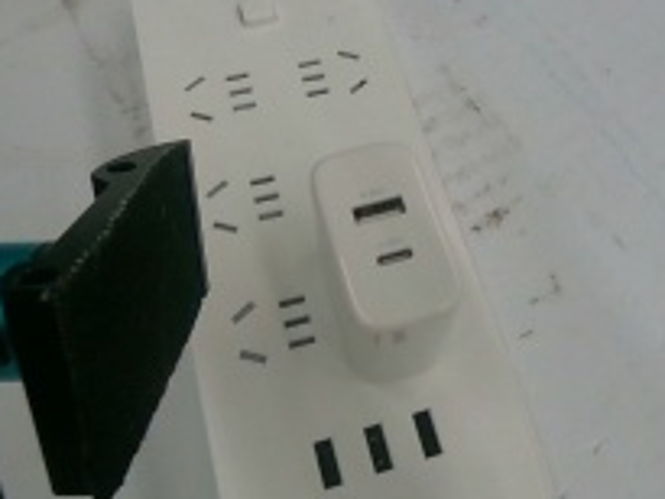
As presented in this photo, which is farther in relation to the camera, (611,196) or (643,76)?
(643,76)

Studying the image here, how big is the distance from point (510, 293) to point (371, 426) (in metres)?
0.077

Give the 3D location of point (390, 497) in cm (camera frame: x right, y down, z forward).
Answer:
(1.6, 6.5, 18.6)

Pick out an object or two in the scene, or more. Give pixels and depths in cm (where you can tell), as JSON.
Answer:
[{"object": "strip", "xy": [261, 92], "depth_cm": 24.0}, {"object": "charger", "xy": [384, 257]}]

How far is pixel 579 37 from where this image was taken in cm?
29.0

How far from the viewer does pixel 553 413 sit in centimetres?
22.4

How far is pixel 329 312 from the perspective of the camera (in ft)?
0.681

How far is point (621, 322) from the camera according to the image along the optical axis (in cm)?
23.7

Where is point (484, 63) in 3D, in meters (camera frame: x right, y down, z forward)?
(0.063, -0.077, 0.283)

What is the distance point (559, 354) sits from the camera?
9.15 inches

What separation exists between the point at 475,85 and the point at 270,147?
0.316 feet

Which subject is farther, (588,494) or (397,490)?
(588,494)

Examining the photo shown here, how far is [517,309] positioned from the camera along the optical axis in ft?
0.783

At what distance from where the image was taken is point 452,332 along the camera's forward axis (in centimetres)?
20.5

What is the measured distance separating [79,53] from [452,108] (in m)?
0.148

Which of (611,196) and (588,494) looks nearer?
(588,494)

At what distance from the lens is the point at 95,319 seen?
0.082 metres
